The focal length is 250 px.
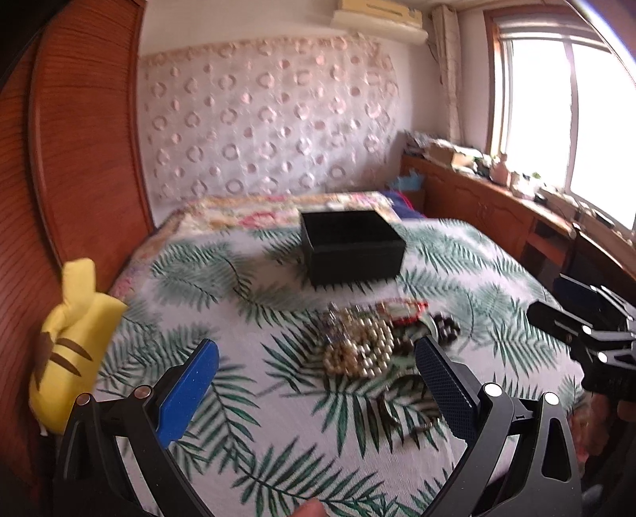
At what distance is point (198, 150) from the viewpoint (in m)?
1.751

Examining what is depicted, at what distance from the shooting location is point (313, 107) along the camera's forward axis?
1753 mm

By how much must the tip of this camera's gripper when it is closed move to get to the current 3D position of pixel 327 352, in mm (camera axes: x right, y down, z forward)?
(10, 44, 97)

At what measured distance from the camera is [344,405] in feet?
0.610

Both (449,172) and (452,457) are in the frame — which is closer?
(452,457)

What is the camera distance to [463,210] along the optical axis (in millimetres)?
1488

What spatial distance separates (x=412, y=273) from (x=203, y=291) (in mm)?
300

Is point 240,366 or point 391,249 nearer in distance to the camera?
point 240,366

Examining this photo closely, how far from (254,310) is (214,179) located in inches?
80.20

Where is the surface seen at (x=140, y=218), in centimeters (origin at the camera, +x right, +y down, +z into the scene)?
(-93.4, -27.6, 102.6)

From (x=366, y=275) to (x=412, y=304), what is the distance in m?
0.077

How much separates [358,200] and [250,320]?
134.6cm

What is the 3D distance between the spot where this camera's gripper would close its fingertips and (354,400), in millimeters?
103

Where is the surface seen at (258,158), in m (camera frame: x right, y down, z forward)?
(-0.514, -0.976, 1.918)

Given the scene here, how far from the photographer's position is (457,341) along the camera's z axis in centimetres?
23.9

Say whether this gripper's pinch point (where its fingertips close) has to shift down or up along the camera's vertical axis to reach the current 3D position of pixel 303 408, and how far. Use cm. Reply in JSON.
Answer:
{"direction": "down", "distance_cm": 8.2}

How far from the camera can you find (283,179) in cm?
207.7

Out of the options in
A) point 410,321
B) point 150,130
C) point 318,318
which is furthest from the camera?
point 150,130

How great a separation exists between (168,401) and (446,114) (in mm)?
2503

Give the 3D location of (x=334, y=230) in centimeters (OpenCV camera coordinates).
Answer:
(2.7, -6.7, 40.0)

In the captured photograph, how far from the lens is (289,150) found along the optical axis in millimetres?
1937

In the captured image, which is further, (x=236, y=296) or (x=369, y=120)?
(x=369, y=120)

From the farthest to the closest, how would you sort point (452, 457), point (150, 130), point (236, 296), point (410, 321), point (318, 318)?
point (150, 130) > point (236, 296) > point (318, 318) > point (410, 321) > point (452, 457)

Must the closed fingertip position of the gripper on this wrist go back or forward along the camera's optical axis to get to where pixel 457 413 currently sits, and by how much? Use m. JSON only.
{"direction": "back", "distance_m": 0.065}

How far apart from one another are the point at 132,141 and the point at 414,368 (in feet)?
4.614

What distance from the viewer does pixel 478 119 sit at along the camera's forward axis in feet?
4.788

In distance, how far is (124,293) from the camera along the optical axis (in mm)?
615
